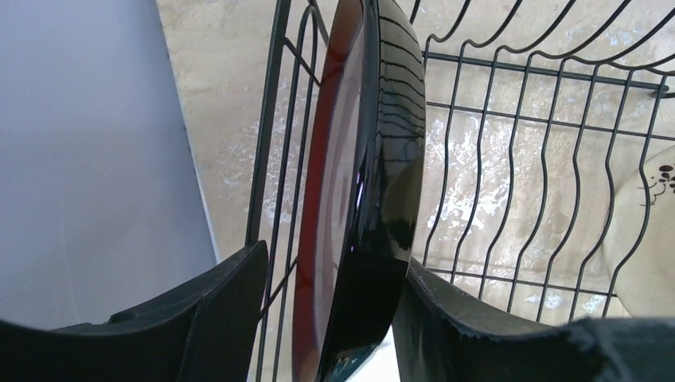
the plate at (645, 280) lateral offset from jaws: 242 mm to the right
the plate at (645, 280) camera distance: 262 mm
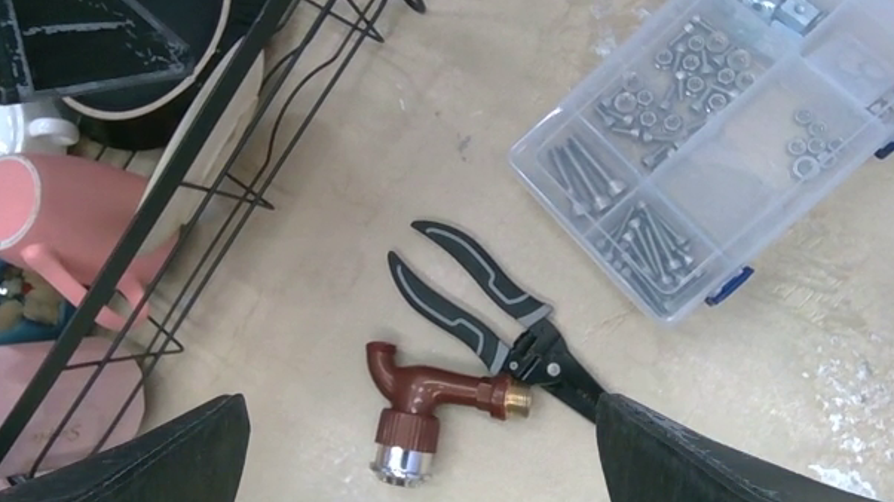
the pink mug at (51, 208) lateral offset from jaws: 210 mm to the left
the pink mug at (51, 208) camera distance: 366 mm
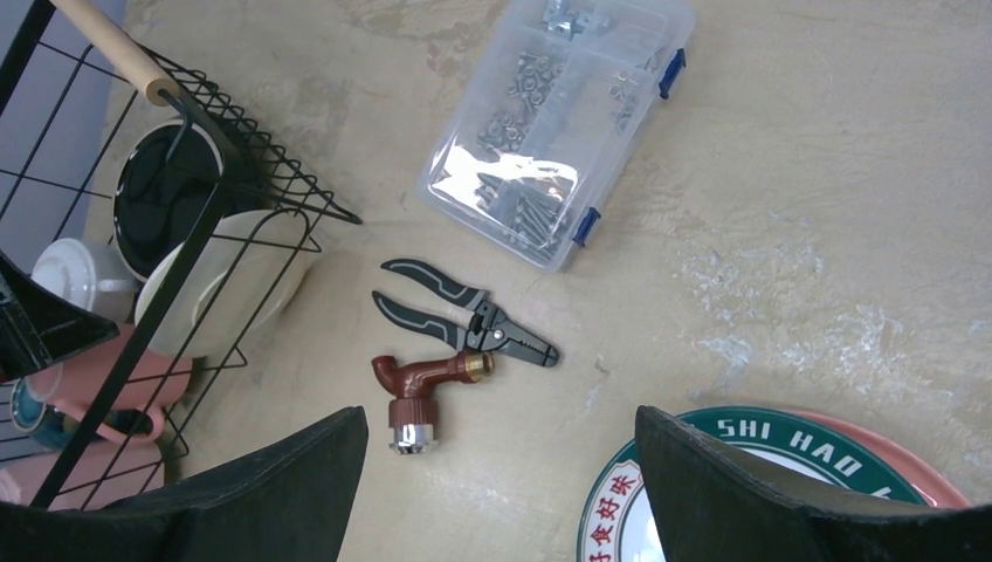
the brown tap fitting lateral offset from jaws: 74 mm to the left
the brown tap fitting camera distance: 408 mm
